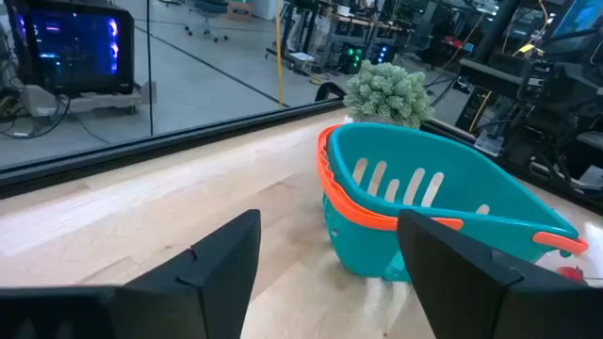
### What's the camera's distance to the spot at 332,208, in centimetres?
I'd say 27.4 centimeters.

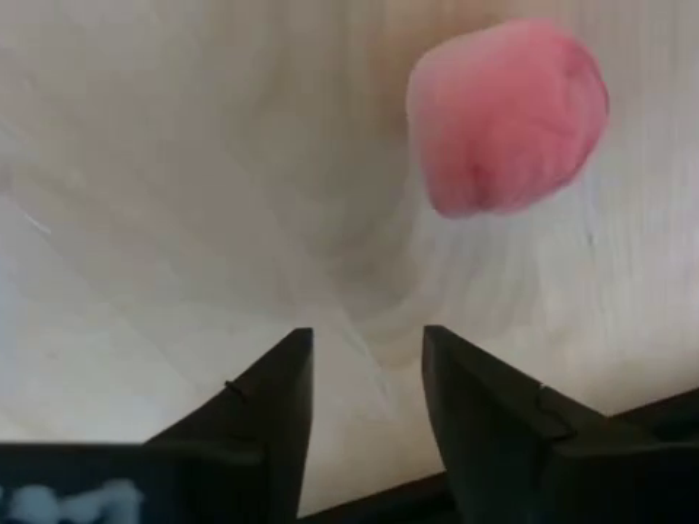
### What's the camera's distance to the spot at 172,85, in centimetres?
I'd say 8.1 centimeters.

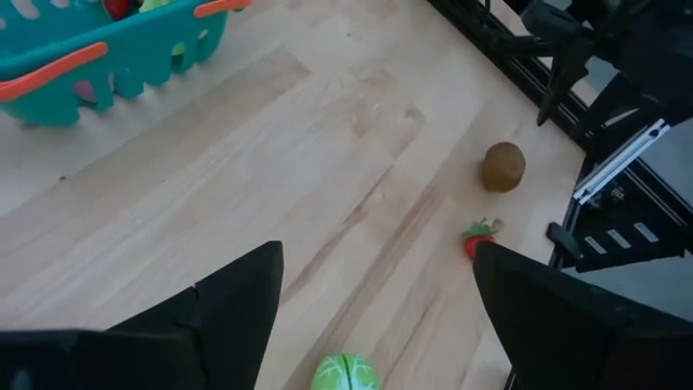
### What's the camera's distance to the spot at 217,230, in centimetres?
I'd say 29.9 centimeters.

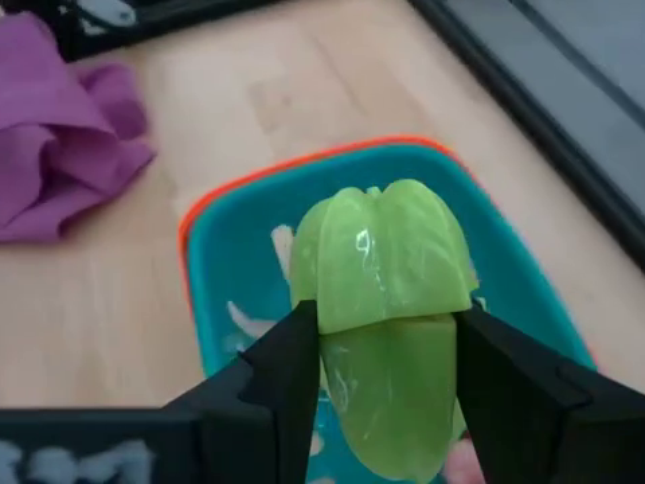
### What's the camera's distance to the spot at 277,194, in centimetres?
I'd say 26.3 centimeters.

